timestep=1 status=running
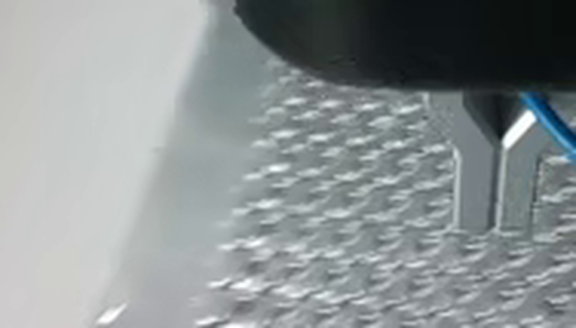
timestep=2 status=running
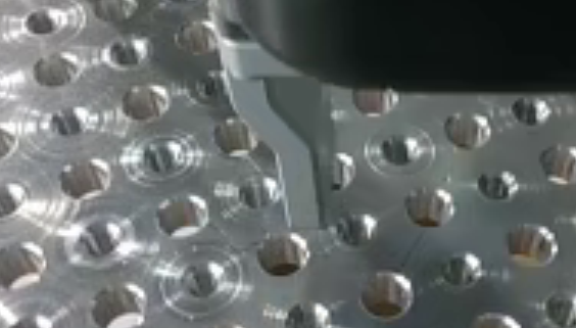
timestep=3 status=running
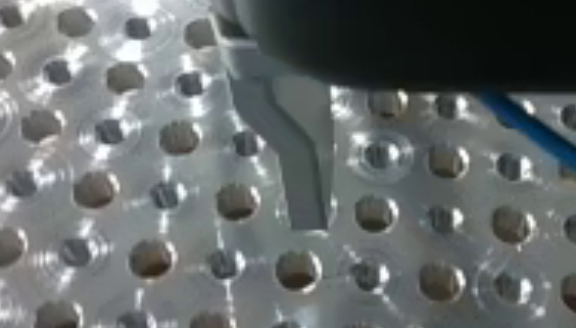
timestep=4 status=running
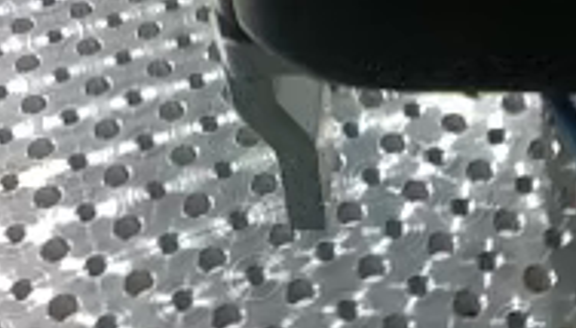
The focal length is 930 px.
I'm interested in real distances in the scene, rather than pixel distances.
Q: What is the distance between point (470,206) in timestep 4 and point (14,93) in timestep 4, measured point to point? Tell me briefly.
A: Close to 6.1 in.
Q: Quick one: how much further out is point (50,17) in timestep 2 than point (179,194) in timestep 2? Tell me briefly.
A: About 1.1 in.
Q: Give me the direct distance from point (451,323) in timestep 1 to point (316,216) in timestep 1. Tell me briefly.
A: It's about 3.4 in.
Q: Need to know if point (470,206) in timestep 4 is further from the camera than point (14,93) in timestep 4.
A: nope
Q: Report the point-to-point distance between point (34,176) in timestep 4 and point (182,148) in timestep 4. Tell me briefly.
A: Straight line: 1.7 in.
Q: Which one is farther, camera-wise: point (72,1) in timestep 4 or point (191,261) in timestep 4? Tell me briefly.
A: Point (72,1) in timestep 4 sits farther back.
